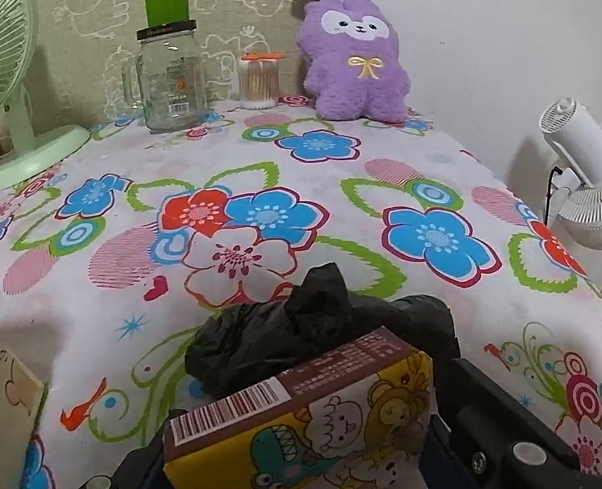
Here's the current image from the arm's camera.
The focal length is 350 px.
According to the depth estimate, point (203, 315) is 164 mm from the camera.
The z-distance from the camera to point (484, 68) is 519 mm.
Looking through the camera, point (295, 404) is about 74 mm away.
